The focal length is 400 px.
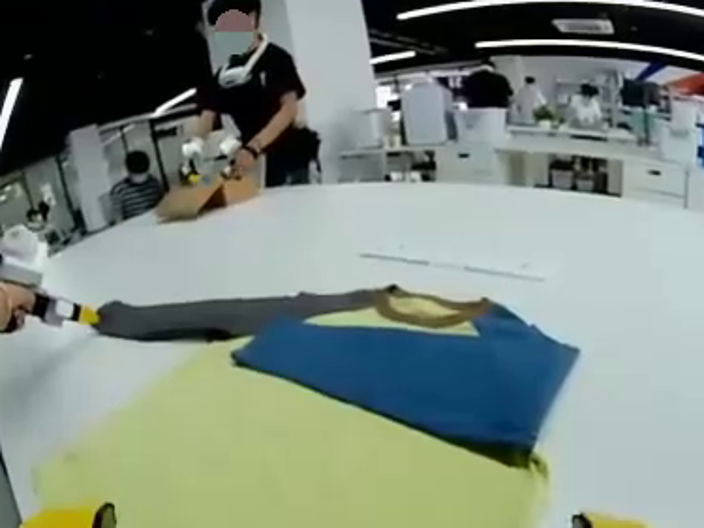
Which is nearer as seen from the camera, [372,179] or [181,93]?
[372,179]

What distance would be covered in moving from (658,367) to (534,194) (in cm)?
73.3

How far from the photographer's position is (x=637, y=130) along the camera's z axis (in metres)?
4.338

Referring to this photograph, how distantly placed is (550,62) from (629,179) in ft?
15.917

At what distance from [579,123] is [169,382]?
19.673 ft

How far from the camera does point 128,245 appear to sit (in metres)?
1.126

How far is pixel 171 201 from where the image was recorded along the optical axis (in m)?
1.374

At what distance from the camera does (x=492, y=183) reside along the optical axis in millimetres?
2324

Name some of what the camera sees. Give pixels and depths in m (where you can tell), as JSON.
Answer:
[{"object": "white table", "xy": [693, 408]}, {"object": "grey sleeve", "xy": [205, 312], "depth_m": 0.500}, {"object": "blue sleeve", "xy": [410, 372], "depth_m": 0.327}]

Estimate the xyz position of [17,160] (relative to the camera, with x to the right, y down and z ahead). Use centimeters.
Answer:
(-444.4, -165.4, 387.4)

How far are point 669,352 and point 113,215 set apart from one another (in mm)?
3018

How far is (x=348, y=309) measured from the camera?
18.07 inches

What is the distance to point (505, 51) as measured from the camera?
571.2 centimetres

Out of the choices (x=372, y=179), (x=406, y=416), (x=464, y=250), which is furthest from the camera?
(x=372, y=179)

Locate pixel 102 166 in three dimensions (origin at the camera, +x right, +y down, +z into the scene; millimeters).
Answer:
(-3518, -1551, 4803)

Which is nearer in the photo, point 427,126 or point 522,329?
point 522,329

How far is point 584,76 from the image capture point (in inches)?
199.82

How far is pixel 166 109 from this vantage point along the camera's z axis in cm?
510.1
